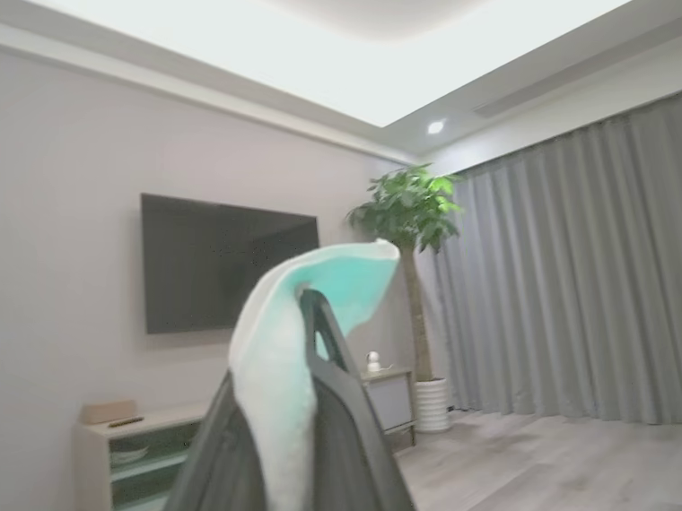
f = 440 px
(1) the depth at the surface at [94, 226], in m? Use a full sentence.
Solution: The range from the camera to the surface at [94, 226] is 2.0 metres.
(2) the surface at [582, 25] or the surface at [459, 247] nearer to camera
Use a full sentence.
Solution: Of the surface at [582, 25] and the surface at [459, 247], the one in front from the camera's view is the surface at [582, 25].
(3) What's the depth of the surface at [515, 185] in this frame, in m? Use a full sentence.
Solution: The z-distance from the camera to the surface at [515, 185] is 3.7 metres.
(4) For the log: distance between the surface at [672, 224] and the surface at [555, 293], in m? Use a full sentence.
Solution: The estimated distance from the surface at [555, 293] to the surface at [672, 224] is 0.8 metres.
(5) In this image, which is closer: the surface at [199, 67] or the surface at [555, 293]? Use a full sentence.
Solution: Between the surface at [555, 293] and the surface at [199, 67], the nearer to the camera turns out to be the surface at [199, 67].
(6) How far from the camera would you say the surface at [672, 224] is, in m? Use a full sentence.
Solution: Seen from the camera, the surface at [672, 224] lies at a depth of 3.0 metres.
